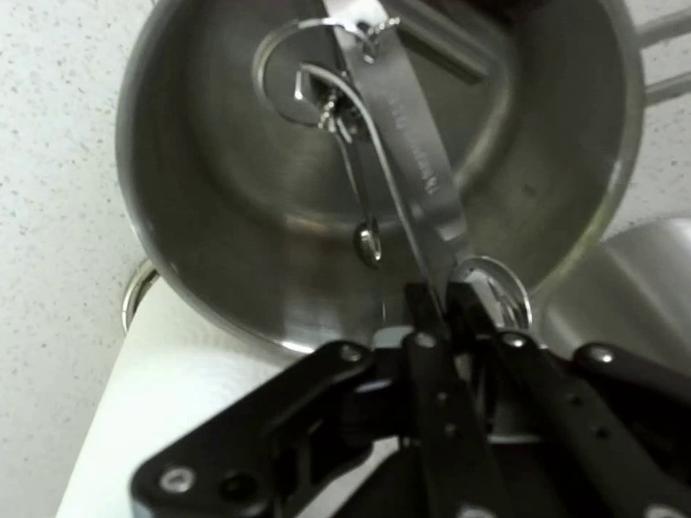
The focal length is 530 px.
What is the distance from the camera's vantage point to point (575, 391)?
10.0cm

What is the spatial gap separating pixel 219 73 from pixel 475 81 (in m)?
0.120

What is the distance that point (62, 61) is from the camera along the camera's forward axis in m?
0.242

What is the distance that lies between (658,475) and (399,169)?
114 mm

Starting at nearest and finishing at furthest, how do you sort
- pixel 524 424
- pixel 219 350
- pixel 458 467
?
pixel 458 467, pixel 524 424, pixel 219 350

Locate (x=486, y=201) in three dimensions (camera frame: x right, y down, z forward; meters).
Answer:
(0.069, -0.028, 0.260)

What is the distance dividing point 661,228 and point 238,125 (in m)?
0.248

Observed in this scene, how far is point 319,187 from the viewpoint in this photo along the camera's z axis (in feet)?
0.906

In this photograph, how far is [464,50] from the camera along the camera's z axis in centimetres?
24.5

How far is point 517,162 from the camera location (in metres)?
0.252

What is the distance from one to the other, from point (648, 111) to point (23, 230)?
0.347 meters

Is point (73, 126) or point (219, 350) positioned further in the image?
point (73, 126)

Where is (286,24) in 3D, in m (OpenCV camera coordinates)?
(-0.026, -0.105, 0.236)

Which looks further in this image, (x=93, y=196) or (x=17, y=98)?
(x=93, y=196)

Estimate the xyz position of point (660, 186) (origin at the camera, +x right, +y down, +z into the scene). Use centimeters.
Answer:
(18.5, -4.3, 31.3)

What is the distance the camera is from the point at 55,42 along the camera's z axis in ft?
0.779

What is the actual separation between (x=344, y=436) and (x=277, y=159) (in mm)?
173

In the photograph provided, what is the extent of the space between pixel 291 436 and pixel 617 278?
0.855ft

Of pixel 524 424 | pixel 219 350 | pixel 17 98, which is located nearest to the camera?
pixel 524 424

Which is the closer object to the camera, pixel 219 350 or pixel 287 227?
pixel 219 350

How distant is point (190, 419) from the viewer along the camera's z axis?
19.7 cm

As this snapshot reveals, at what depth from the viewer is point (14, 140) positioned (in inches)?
10.29

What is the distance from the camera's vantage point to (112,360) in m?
0.354
